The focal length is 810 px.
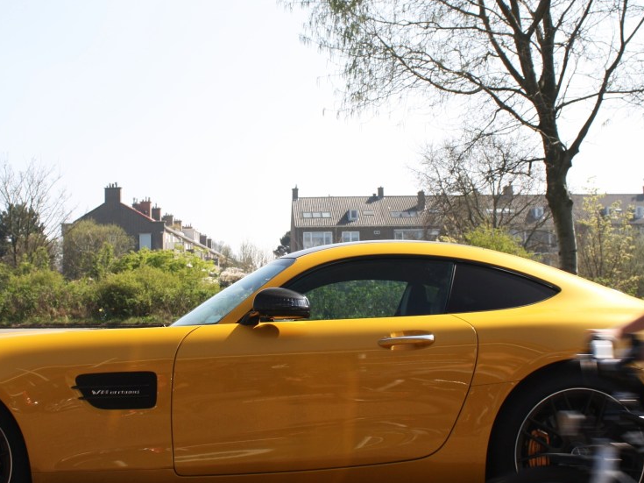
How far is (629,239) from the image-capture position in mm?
31772

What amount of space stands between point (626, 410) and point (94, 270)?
27.7 m

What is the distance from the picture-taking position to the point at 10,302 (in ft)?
82.0

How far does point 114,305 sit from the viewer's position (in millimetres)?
24004

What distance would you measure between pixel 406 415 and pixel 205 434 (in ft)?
2.98

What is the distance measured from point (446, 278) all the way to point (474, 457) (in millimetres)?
887

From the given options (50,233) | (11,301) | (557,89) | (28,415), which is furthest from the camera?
(50,233)

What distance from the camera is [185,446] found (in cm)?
360

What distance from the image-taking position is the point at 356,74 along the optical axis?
768 inches

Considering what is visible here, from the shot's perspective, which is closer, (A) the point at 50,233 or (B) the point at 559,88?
(B) the point at 559,88

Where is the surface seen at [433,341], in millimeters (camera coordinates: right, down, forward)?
(509, 461, 3777)

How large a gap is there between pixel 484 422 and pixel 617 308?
0.91 m

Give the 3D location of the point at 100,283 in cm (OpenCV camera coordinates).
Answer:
(-686, 130, 2461)

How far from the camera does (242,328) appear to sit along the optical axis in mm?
3761

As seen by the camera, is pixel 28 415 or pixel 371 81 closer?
pixel 28 415

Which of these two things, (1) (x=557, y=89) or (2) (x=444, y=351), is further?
(1) (x=557, y=89)

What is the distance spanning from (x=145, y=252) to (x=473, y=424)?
24748 millimetres

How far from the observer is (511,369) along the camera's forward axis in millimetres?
3781

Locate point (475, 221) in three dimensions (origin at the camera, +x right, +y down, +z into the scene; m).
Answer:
(8.74, -1.15, 47.28)

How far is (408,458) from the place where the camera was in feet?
12.1

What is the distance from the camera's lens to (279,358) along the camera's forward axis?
144 inches

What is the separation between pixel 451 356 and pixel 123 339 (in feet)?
5.00

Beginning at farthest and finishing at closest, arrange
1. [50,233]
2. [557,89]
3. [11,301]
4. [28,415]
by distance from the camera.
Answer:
1. [50,233]
2. [11,301]
3. [557,89]
4. [28,415]
